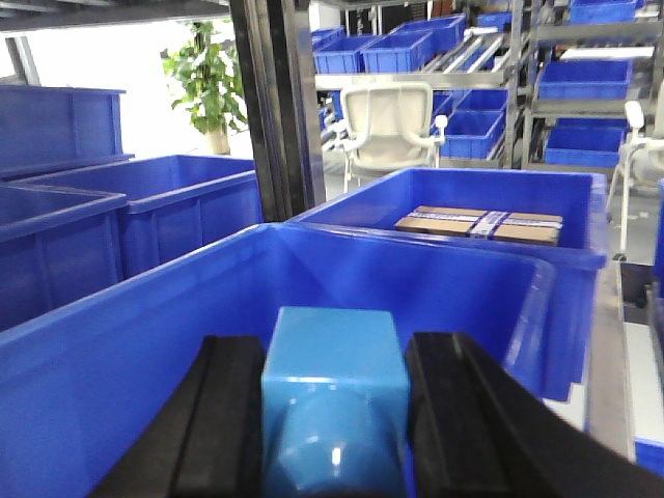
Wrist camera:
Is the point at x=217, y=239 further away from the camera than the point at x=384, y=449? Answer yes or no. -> yes
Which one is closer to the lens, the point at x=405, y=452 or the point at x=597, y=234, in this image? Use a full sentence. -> Of the point at x=405, y=452 and the point at x=597, y=234, the lower depth value goes to the point at x=405, y=452.
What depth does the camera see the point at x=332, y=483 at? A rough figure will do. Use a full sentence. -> In this image, the depth of the point at x=332, y=483 is roughly 4 in.
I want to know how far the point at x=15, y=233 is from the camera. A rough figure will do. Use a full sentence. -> From the look of it, the point at x=15, y=233 is 24 in from the camera.
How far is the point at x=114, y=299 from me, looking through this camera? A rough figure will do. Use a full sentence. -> Seen from the camera, the point at x=114, y=299 lies at a depth of 17 in.
